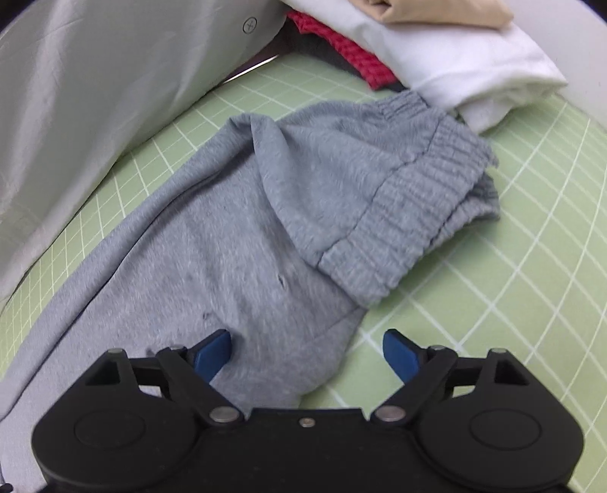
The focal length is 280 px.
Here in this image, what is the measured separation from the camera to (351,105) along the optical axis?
0.724ft

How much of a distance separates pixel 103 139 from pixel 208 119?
5.90 inches

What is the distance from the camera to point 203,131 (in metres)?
0.306

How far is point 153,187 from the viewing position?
0.906 feet

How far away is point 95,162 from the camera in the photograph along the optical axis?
0.930 feet

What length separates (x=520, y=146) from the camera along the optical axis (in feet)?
0.694

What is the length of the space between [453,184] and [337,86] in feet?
0.778

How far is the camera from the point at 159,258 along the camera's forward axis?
211 millimetres

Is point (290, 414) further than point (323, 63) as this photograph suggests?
No

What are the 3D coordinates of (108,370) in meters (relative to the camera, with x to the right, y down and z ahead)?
(-0.063, 0.034, 0.068)

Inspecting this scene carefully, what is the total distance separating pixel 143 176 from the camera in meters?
0.293

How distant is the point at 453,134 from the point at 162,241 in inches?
9.42

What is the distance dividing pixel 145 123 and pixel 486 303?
1.403 feet

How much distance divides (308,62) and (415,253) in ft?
1.200

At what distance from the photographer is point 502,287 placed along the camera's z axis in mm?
161

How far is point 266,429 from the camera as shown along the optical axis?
5.0cm

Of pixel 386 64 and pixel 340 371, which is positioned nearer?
pixel 340 371

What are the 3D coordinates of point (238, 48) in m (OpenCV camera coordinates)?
(-0.100, -0.304, 0.307)

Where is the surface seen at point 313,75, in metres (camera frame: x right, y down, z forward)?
(0.005, -0.255, 0.324)

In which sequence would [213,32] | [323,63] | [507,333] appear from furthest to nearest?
1. [323,63]
2. [213,32]
3. [507,333]

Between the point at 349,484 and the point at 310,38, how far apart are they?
440 mm

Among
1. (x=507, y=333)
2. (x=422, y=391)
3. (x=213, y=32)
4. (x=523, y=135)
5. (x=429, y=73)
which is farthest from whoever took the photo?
(x=213, y=32)

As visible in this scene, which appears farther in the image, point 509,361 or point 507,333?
point 507,333
